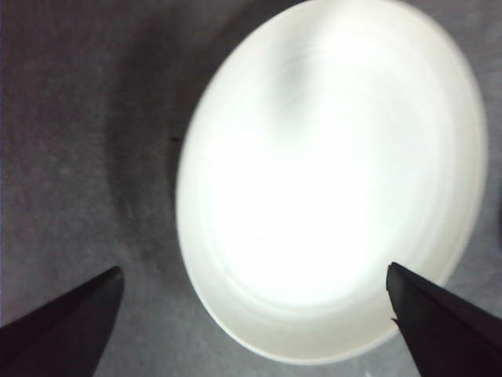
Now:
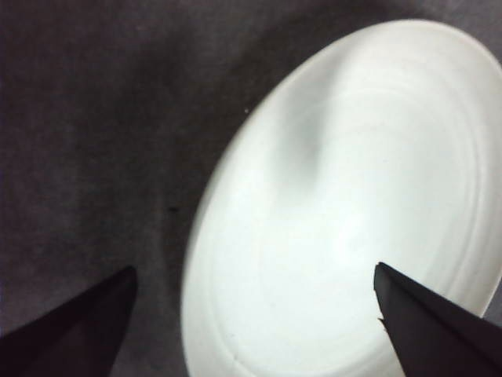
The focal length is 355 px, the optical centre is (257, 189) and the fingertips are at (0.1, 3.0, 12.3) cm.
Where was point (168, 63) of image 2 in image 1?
[171, 26]
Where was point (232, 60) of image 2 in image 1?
[220, 25]
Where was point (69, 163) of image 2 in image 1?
[99, 94]
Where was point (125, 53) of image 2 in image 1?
[140, 17]
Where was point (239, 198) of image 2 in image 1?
[227, 132]
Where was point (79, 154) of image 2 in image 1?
[107, 87]
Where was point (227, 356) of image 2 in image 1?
[219, 265]
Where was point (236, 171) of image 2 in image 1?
[221, 105]
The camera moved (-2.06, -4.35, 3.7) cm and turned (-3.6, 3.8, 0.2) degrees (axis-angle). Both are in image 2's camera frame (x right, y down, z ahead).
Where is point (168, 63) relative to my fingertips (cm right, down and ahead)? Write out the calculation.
In image 1: (171, 26)
Lens distortion: small
With the camera's turn undone = (171, 26) rotated by (3.6, -3.8, -0.2) degrees = (142, -5)
Disparity in y = -5 - 63 = -68 px
Pixels from centre = -5 - 189 = -194 px
Depth = (focal length * move down - pixels from centre * move ahead) / disparity = (355 * (-4.35) - (-194) * 3.7) / (-68) = (-1544.25 - (-717.8)) / (-68) = -826.45 / (-68) = 12.2 cm
Right of the camera = (x - centre x) * depth / focal length = (168 - 257) * 12.2 / 355 = -3.1 cm
Down from the camera = (y - centre y) * depth / focal length = (63 - 189) * 12.2 / 355 = -4.3 cm
Offset = (right, down, depth) - fingertips = (-3.1, -4.3, 12.2) - (0.1, 3.0, 12.3) = (-3.2, -7.3, -0.1) cm
Between the fingers? no
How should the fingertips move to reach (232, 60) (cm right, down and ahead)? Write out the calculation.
In image 1: (220, 25)
Lens distortion: small
With the camera's turn undone = (220, 25) rotated by (3.6, -3.8, -0.2) degrees = (194, -4)
Disparity in y = -4 - 60 = -64 px
Pixels from centre = -4 - 189 = -193 px
Depth = (focal length * move down - pixels from centre * move ahead) / disparity = (355 * (-4.35) - (-193) * 3.7) / (-64) = (-1544.25 - (-714.1)) / (-64) = -830.15 / (-64) = 13.0 cm
Right of the camera = (x - centre x) * depth / focal length = (232 - 257) * 13.0 / 355 = -0.9 cm
Down from the camera = (y - centre y) * depth / focal length = (60 - 189) * 13.0 / 355 = -4.7 cm
Offset = (right, down, depth) - fingertips = (-0.9, -4.7, 13.0) - (0.1, 3.0, 12.3) = (-1.0, -7.7, 0.7) cm
Between the fingers? no
